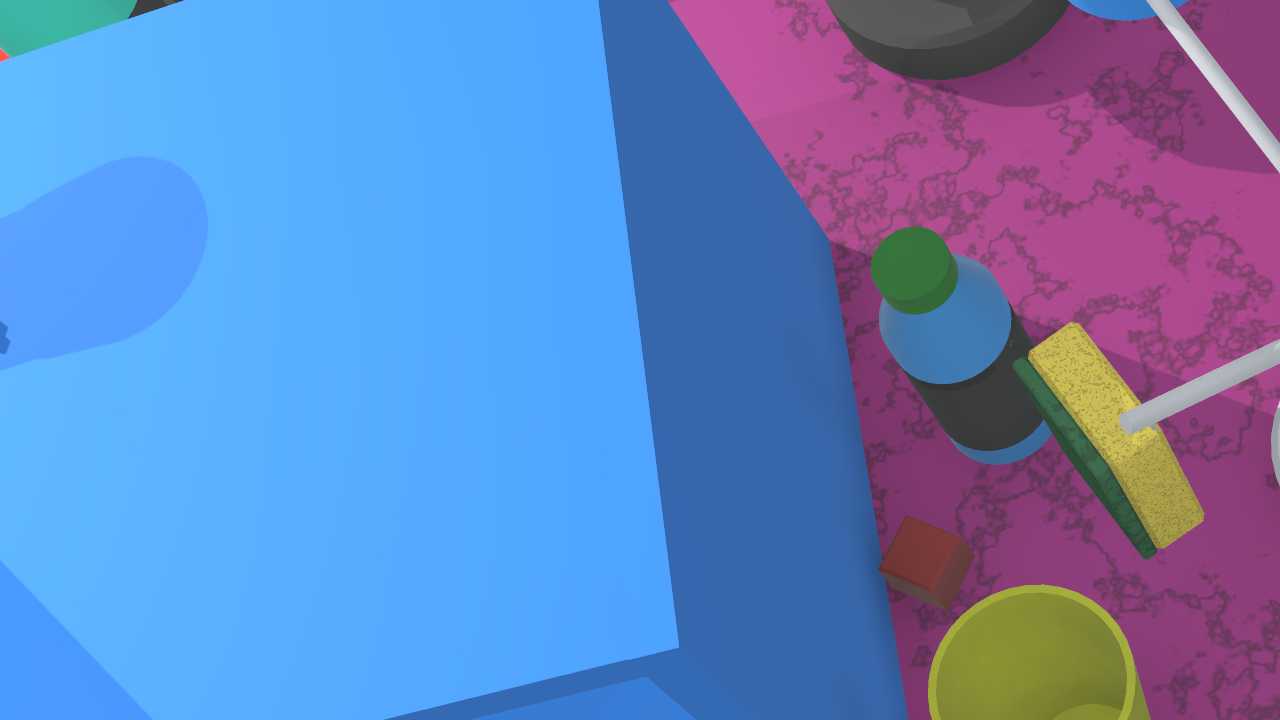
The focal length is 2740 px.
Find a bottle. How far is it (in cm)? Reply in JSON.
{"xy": [957, 345], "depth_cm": 102.6}
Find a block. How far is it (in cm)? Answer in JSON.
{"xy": [926, 562], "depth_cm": 108.2}
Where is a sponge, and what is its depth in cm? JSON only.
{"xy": [1102, 444], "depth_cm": 93.9}
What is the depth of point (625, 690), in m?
1.116
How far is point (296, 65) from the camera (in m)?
0.959
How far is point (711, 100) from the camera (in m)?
1.044
